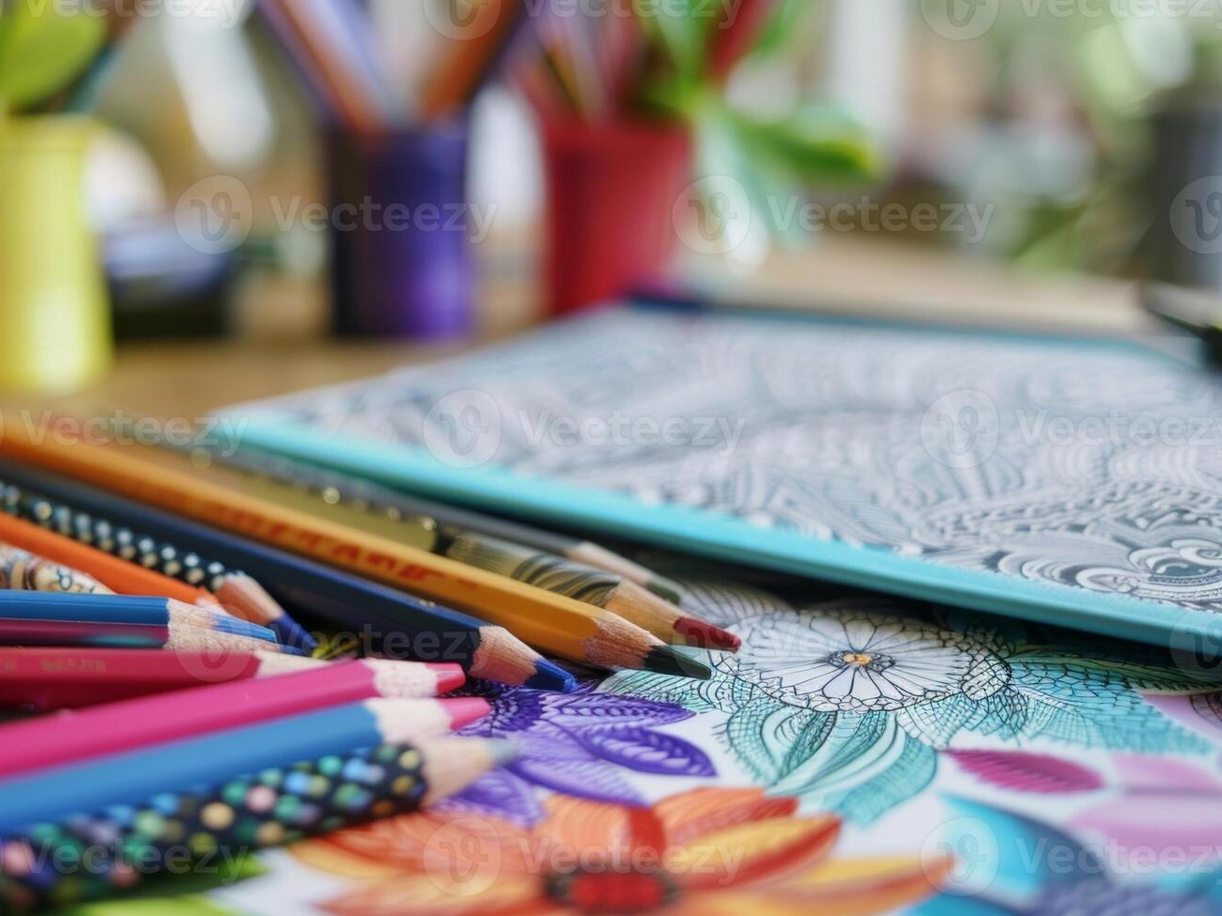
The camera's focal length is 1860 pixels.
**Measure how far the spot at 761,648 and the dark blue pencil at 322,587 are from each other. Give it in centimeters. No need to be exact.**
The distance is about 8cm.

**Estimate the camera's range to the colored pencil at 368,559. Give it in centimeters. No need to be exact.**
Depth: 34cm.

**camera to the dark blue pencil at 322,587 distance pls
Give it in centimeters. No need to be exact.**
Estimated at 33cm.

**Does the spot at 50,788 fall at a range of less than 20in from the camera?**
Yep.

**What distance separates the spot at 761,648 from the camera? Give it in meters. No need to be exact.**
That's 0.33m.

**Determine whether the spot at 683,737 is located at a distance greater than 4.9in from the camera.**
Yep.

